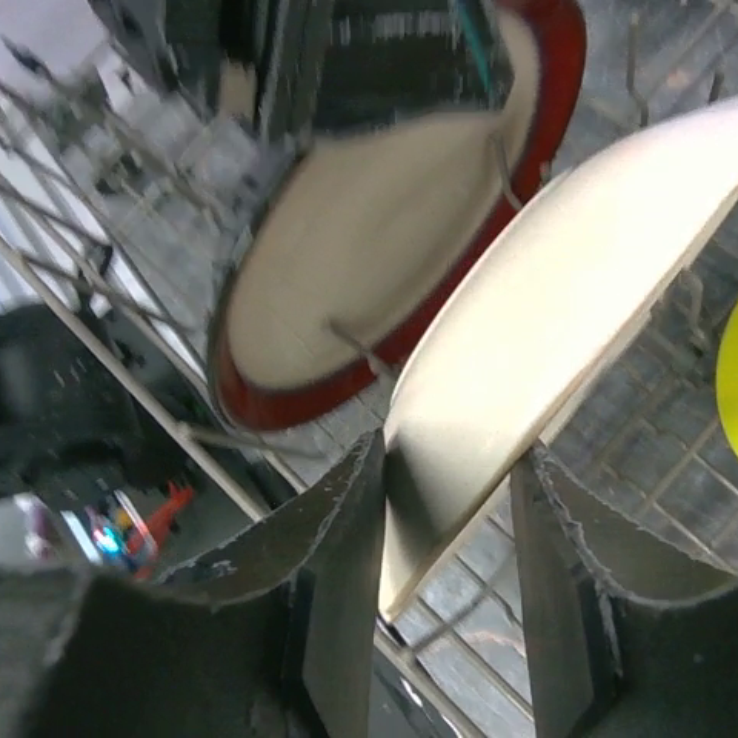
Input: Horizontally speaking, is the white plate at 543,314 right of the tool tip? Yes or no?
Output: Yes.
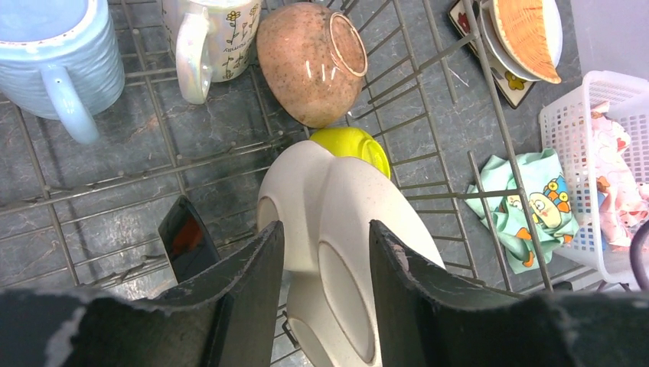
Input: Horizontally speaking, is the tan bowl at 309,43 right of the tool tip? Yes or no?
Output: No.
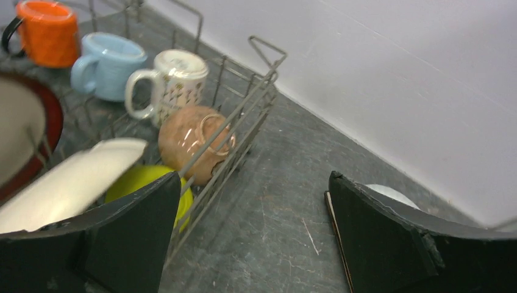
Input: Horizontally speaking, is the white plate at 60,195 right of the tool tip? Yes or no?
Output: No.
